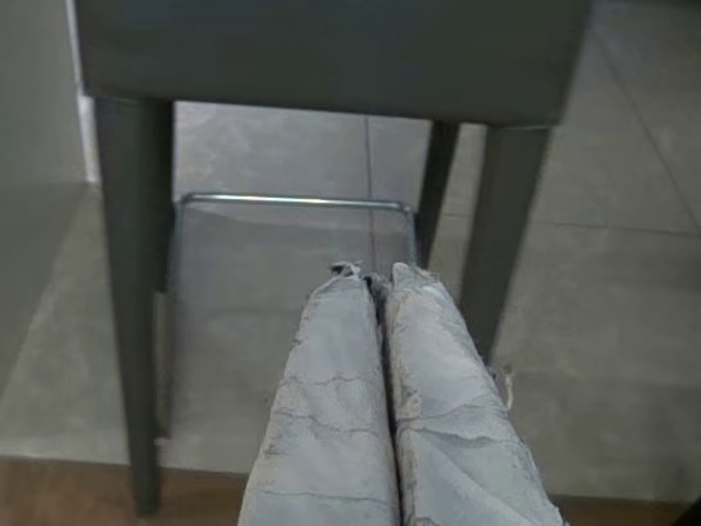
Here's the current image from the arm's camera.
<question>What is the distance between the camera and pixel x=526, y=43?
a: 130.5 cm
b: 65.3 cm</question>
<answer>b: 65.3 cm</answer>
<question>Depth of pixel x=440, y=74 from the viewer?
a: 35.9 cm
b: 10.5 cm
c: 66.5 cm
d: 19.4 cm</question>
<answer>c: 66.5 cm</answer>
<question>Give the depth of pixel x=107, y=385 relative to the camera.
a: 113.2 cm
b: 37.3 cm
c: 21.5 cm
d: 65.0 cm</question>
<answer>a: 113.2 cm</answer>
